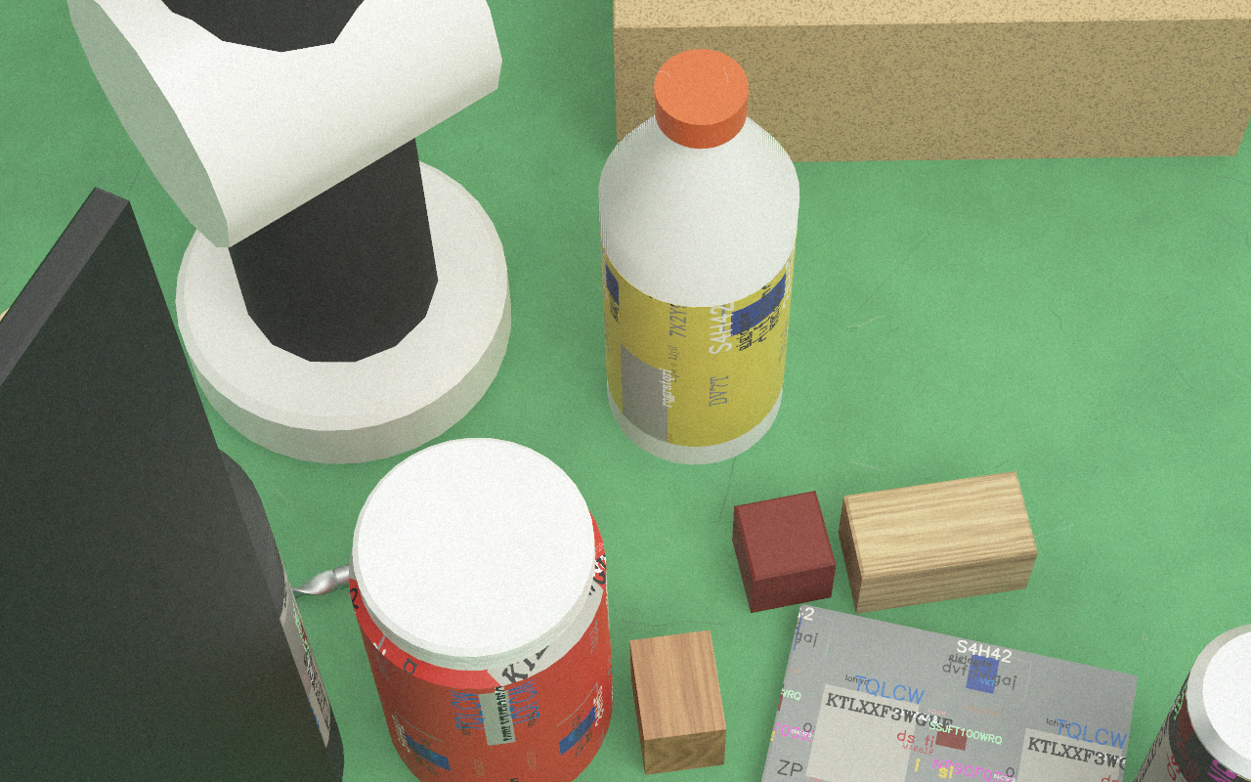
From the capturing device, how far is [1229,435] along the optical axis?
900 mm

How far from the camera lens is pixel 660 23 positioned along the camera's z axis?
886 mm

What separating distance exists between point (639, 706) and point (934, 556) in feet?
0.398

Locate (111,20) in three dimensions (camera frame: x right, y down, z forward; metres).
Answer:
(-0.157, -0.114, 0.715)

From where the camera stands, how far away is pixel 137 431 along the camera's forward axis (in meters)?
0.507

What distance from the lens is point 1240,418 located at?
0.904 m

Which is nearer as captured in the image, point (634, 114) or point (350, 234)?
point (350, 234)

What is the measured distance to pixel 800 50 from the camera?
0.899 meters

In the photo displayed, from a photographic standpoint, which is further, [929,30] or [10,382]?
[929,30]

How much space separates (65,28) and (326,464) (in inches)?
9.74

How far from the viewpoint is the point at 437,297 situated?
0.895m

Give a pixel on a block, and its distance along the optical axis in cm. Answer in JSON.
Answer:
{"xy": [936, 542], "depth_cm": 84.3}

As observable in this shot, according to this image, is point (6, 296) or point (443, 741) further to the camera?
point (6, 296)

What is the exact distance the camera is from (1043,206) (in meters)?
0.953

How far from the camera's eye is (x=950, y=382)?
2.997ft

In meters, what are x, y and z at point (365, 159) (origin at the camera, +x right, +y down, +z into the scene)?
(-0.086, -0.076, 0.765)

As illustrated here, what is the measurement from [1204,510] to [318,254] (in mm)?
347
